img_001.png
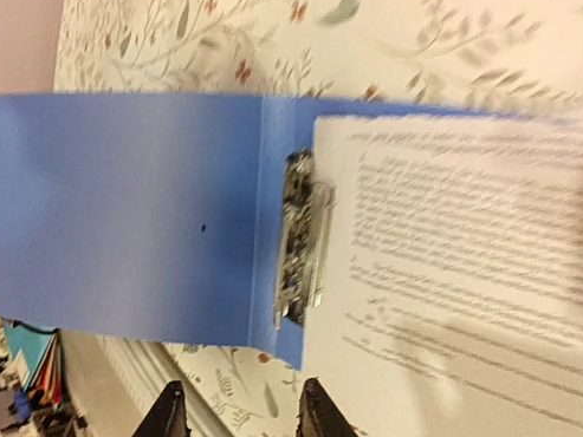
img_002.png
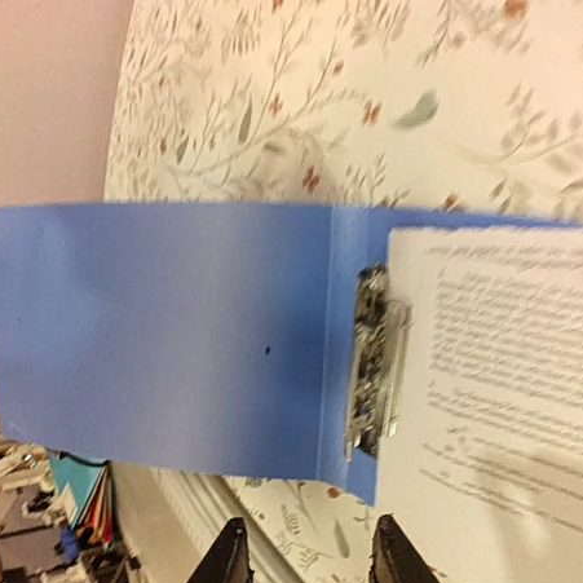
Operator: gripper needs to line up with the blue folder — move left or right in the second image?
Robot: left
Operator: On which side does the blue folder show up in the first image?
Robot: left
